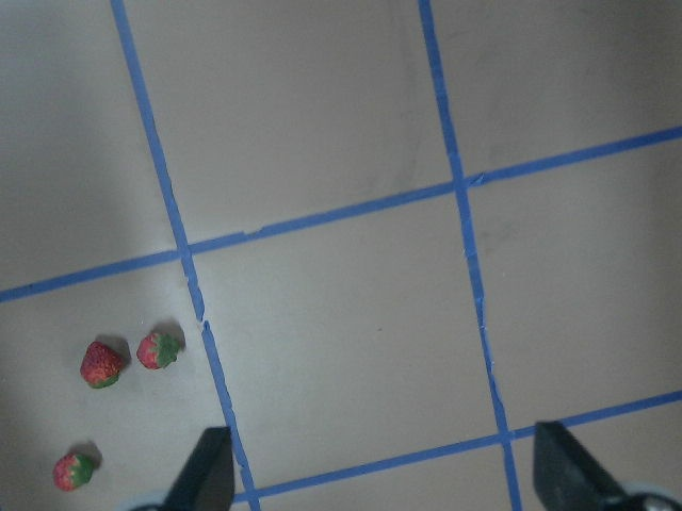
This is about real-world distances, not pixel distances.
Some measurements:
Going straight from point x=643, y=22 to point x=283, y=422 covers 18.3 inches.
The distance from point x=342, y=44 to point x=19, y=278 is 13.4 inches.
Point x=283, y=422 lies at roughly 18.0 inches from the camera.
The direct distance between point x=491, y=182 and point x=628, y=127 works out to 4.9 inches.
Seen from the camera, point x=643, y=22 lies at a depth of 16.1 inches.
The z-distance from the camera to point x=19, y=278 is 16.8 inches.
